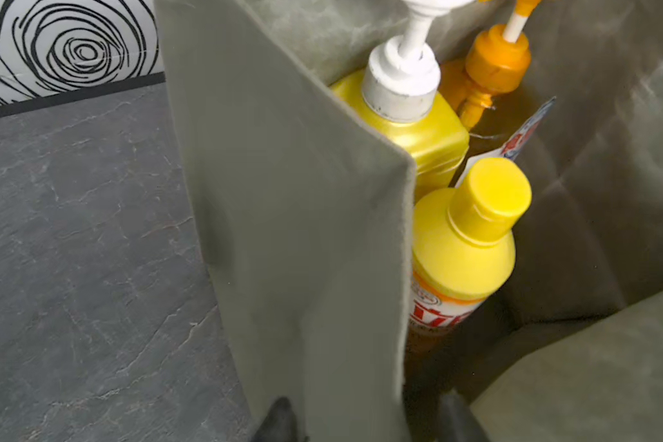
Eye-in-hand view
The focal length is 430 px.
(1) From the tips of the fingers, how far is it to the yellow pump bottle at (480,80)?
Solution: 205 millimeters
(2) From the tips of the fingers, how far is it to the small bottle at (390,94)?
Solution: 130 millimeters
